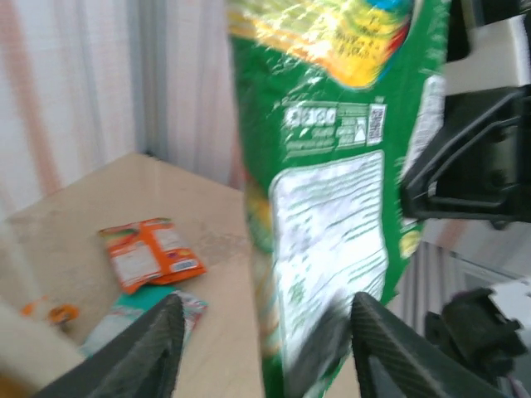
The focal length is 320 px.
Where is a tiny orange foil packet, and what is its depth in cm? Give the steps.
Position in the image: (148, 252)
Opposite edges: (112, 262), (186, 244)
Size in the image = sqrt((186 - 112)^2 + (262 - 244)^2) = 76 px
True size: about 12.4 cm
Distance from the camera = focal length * true size / size in the image = 320 * 12.4 / 76 = 52.2 cm
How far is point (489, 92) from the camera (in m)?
0.154
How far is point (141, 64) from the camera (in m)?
0.765
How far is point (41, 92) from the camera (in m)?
0.581
